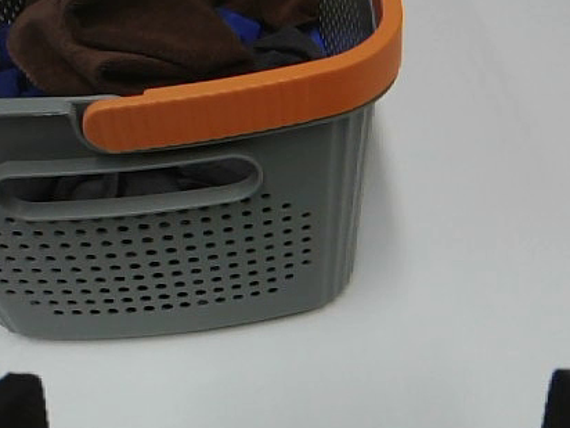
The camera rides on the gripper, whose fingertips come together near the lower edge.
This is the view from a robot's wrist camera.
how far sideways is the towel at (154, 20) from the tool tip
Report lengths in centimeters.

Should be 8.2 cm to the left.

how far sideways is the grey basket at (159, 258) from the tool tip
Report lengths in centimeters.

Should be 6.8 cm to the left.

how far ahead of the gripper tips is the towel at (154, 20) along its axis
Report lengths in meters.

The towel at (154, 20): 0.342 m.

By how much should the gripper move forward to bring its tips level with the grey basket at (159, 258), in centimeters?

I'd say 23.1 cm.

